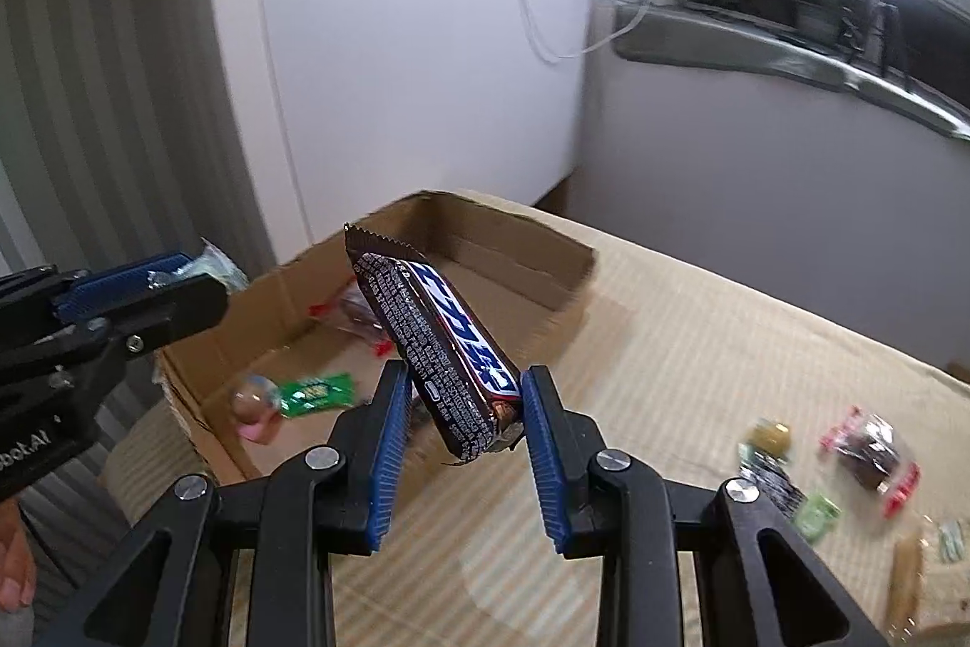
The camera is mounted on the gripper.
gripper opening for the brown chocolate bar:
0.9 inches
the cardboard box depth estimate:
13.1 inches
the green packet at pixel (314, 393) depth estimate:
10.0 inches
